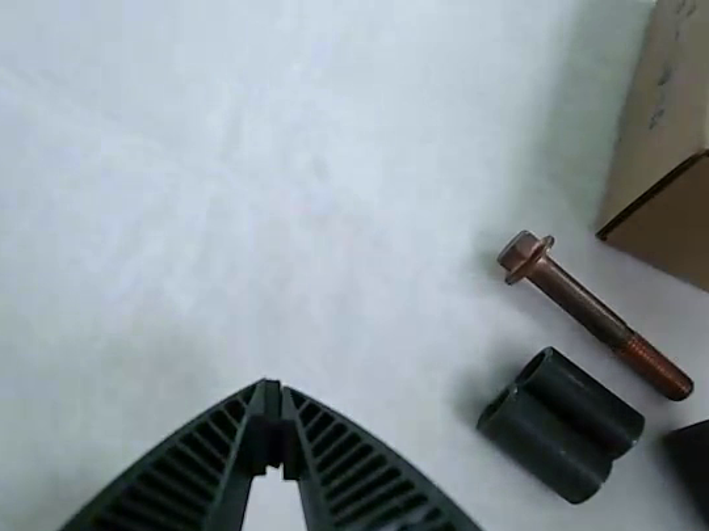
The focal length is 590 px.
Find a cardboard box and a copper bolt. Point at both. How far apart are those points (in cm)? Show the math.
Cardboard box: pixel (666, 213), depth: about 19.1 cm
Copper bolt: pixel (525, 258), depth: about 18.7 cm
Gap across the image: about 4.9 cm
Depth gap = 19.1 - 18.7 = 0.4 cm
Total distance = sqrt(gap across the image^2 + depth gap^2) = sqrt(4.9^2 + 0.4^2) = 4.9 cm
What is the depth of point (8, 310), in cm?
17.0
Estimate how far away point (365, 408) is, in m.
0.175
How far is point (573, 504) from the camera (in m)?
0.164
